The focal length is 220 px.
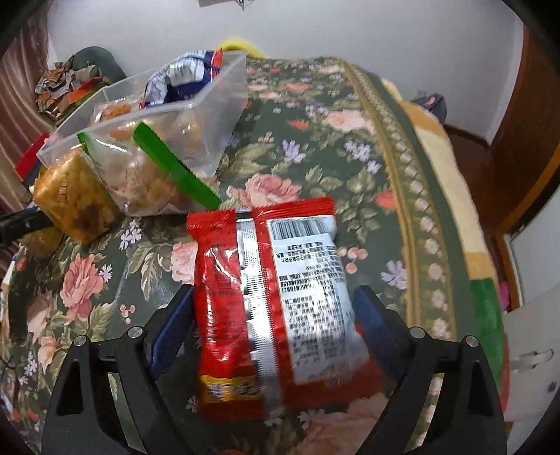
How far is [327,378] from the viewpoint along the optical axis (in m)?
0.079

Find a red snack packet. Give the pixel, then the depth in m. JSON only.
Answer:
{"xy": [273, 301], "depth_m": 0.093}

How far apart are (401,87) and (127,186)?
1.661 m

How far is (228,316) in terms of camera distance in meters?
0.090

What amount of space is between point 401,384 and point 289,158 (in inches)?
6.93

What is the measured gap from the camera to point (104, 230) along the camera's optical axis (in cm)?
14.1

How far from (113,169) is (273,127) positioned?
0.523 ft

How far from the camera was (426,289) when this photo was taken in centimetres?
10.7

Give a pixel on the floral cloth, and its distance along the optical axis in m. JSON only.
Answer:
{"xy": [315, 140], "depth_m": 0.192}

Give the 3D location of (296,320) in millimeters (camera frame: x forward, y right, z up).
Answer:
(89, 10, -38)

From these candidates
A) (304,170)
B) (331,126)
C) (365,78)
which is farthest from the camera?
(365,78)

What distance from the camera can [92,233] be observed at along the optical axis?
0.133 meters

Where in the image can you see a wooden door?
[525,140]

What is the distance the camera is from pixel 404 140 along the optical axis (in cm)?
18.3

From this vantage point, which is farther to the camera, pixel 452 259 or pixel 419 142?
pixel 419 142

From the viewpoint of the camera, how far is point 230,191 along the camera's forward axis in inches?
6.36

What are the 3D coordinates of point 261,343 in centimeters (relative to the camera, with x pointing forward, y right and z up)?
(8.4, -0.5, -4.8)

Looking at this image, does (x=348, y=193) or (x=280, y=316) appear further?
(x=348, y=193)

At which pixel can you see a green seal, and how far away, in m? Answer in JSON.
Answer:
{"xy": [169, 162], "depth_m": 0.107}

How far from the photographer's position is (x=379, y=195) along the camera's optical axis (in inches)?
5.85

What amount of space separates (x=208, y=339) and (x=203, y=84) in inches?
7.95
